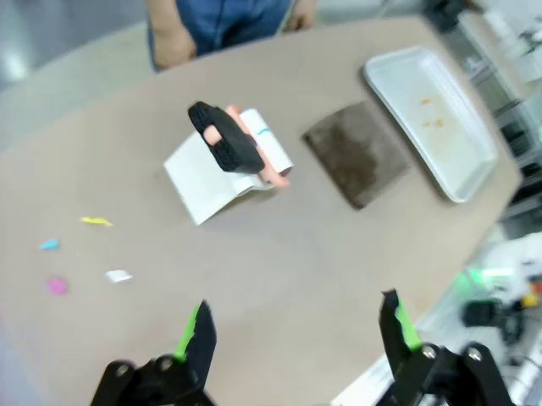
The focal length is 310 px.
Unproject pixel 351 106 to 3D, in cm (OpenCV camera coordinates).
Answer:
(14.7, -18.6, 53.6)

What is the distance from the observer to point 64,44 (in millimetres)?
1210

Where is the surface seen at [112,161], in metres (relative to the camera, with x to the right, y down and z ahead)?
(-0.230, -0.067, 0.401)

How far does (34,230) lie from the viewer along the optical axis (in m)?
0.34

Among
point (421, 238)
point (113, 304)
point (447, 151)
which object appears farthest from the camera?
point (447, 151)

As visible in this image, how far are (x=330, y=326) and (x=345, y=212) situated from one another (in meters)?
0.18

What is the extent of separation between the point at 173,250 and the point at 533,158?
1.86 m

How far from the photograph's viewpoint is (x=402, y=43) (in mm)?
675

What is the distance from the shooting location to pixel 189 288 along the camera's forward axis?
0.39m

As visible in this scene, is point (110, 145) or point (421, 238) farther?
point (421, 238)

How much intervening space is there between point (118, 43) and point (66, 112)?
0.49m

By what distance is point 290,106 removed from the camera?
0.51 meters

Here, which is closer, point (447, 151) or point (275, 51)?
point (275, 51)

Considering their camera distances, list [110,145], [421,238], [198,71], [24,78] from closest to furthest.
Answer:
[110,145], [198,71], [421,238], [24,78]

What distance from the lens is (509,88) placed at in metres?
1.20

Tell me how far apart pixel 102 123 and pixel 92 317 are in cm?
28.2

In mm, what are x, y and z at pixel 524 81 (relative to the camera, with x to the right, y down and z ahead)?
(1557, -776, 1308)

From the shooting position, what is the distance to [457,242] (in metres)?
0.55

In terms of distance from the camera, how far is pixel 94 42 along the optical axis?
132.8 cm

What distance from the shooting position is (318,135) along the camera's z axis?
0.49 metres

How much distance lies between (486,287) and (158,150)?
0.88 meters

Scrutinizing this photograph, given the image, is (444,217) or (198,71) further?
(444,217)

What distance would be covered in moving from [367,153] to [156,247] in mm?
381
